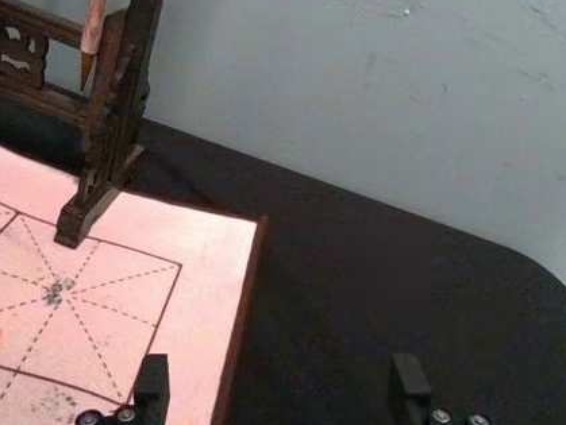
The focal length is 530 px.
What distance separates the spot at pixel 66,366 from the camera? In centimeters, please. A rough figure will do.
Depth: 24 centimeters.
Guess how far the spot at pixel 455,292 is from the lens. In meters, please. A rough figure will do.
Maybe 0.39 meters.
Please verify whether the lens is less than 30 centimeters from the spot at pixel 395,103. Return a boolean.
false
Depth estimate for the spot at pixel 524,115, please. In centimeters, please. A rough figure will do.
Depth: 42 centimeters.
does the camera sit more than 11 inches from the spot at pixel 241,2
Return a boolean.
true
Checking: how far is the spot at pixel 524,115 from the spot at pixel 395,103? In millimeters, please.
That's roughly 100 millimeters.
